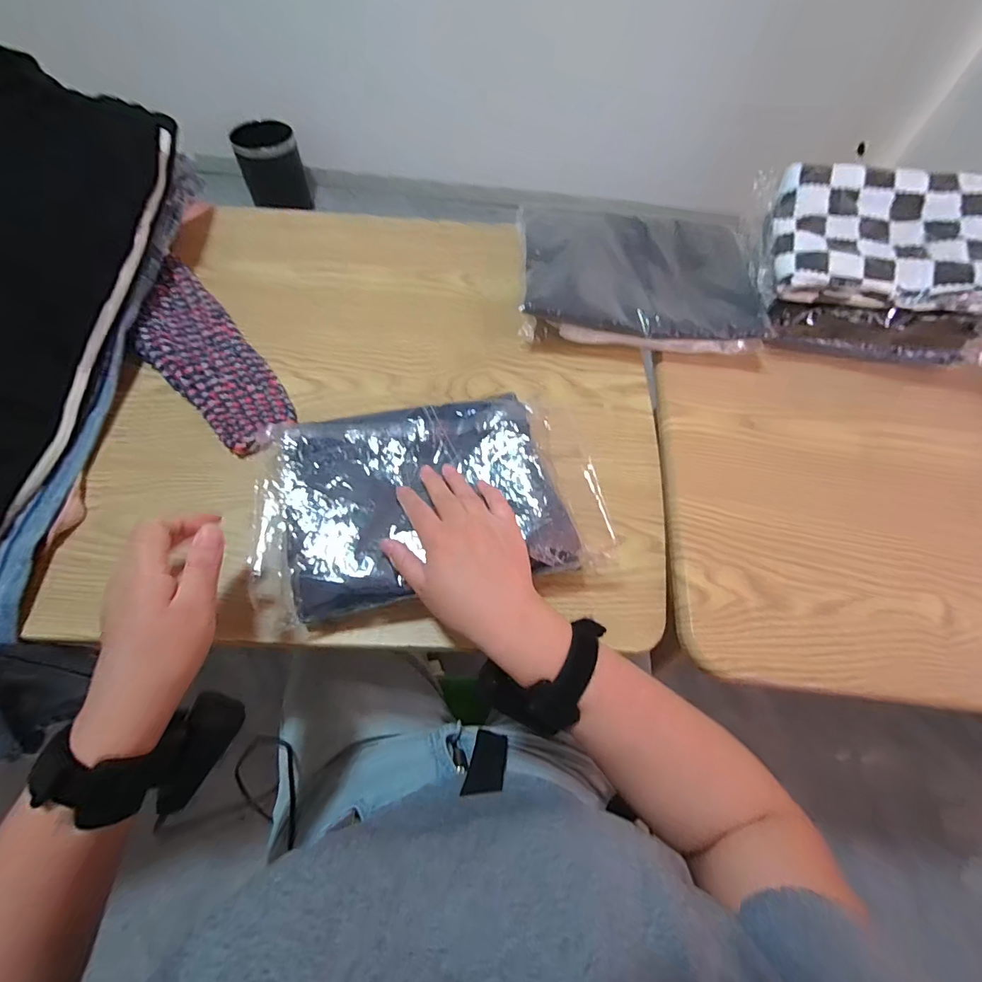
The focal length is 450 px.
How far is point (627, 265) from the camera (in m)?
0.53
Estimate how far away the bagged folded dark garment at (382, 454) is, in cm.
40.7
